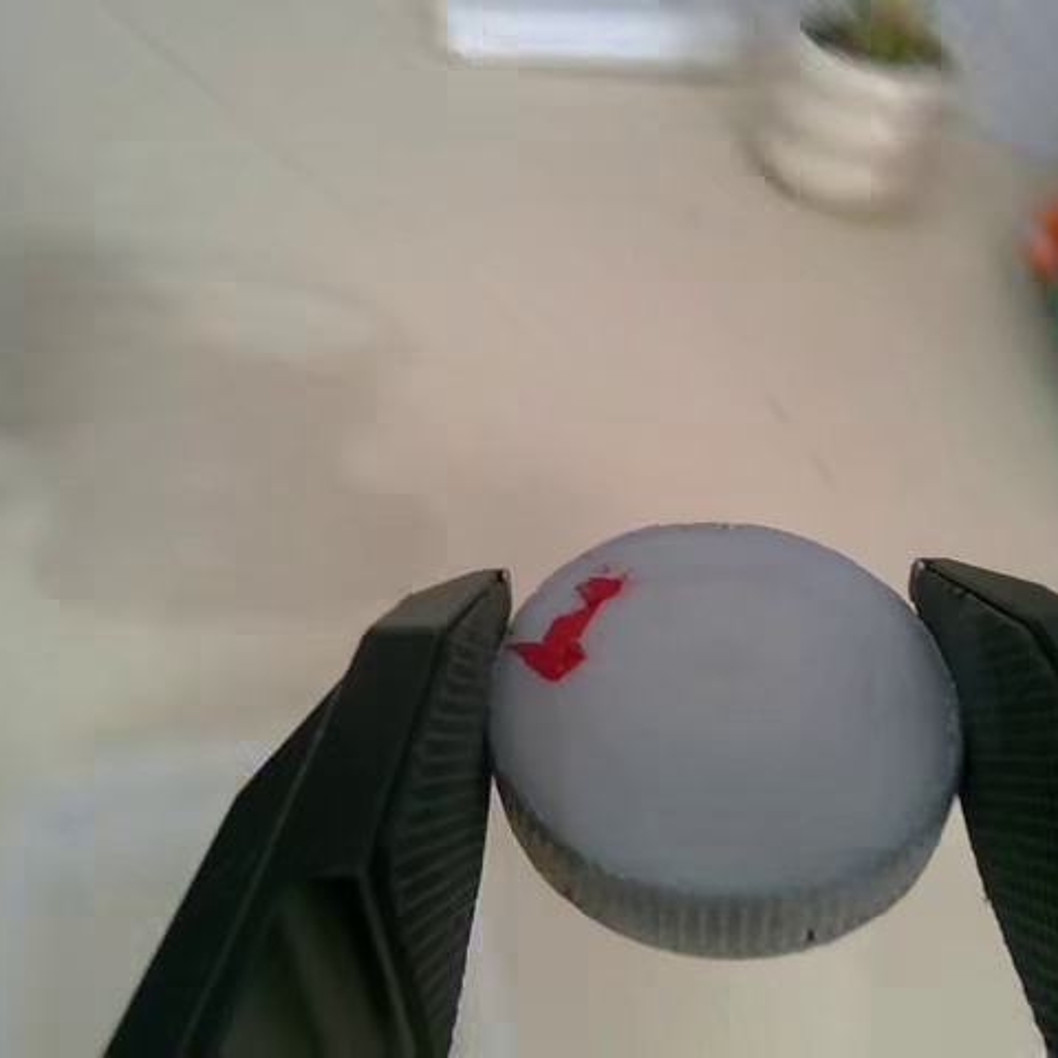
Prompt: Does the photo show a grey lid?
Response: Yes.

